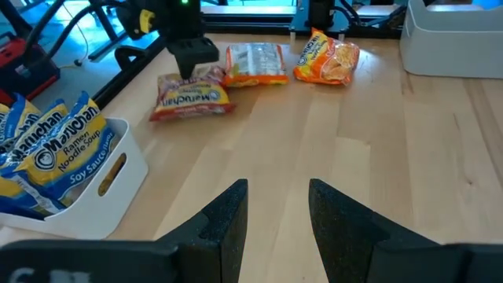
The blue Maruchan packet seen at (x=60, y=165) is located 25 cm from the end effector's fingertips.
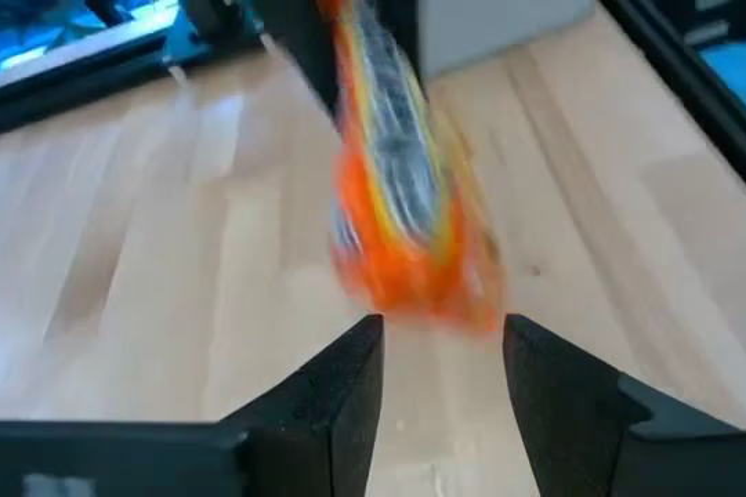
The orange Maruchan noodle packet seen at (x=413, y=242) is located 3 cm from the end effector's fingertips.
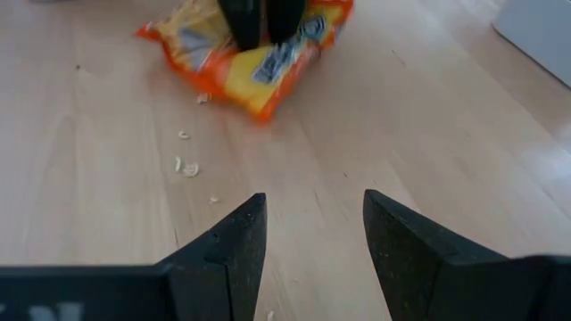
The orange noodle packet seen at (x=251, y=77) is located 11 cm from the end effector's fingertips.
